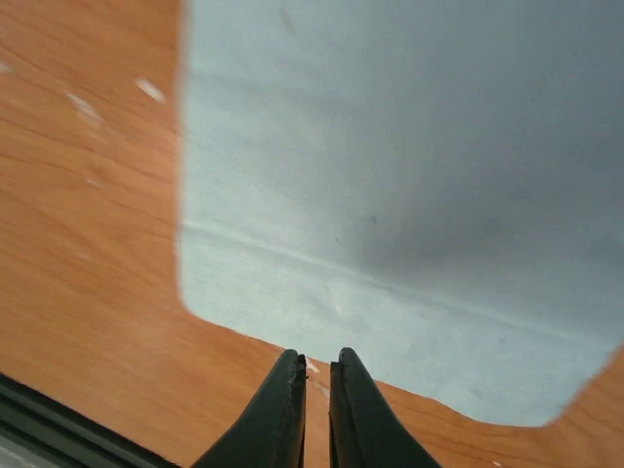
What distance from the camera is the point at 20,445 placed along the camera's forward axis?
0.747 ft

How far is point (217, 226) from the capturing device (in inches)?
5.10

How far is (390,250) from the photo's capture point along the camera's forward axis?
0.380 ft

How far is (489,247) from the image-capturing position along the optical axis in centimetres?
10.7

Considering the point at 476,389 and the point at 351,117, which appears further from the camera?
the point at 476,389

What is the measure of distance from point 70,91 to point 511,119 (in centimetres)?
13.1

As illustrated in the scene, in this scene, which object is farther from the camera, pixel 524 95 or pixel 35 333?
pixel 35 333

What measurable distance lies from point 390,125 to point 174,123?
0.07 metres

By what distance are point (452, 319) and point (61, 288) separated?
6.35 inches

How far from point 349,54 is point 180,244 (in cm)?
8.6

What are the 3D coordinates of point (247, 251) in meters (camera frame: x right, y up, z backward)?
(-0.022, -0.006, -0.131)

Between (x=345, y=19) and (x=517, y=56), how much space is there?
0.04 meters

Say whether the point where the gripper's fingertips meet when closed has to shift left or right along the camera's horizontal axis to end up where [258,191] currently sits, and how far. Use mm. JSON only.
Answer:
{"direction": "left", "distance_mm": 18}

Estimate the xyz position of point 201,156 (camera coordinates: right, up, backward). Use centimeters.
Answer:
(-3.5, 2.4, -11.9)

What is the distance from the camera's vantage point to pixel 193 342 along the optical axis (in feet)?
0.52

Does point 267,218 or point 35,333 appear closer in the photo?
point 267,218

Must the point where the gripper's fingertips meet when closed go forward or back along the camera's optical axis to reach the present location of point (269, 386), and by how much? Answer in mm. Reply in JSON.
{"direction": "back", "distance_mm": 24}

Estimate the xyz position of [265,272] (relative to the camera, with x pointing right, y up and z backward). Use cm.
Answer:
(-1.6, -1.4, -13.3)

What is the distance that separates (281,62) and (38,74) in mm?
83

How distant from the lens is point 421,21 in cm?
8.8

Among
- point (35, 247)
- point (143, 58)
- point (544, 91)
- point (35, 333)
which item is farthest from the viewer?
point (35, 333)

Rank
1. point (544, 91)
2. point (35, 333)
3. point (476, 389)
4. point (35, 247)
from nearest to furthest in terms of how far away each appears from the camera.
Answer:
point (544, 91)
point (476, 389)
point (35, 247)
point (35, 333)

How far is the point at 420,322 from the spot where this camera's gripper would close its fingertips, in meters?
0.04

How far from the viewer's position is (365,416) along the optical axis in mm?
61

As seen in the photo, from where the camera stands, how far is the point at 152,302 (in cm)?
15.4

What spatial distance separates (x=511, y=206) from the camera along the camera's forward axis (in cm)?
10.1

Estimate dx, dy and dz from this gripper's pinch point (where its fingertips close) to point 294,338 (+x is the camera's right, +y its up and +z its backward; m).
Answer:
(-0.008, -0.007, -0.047)
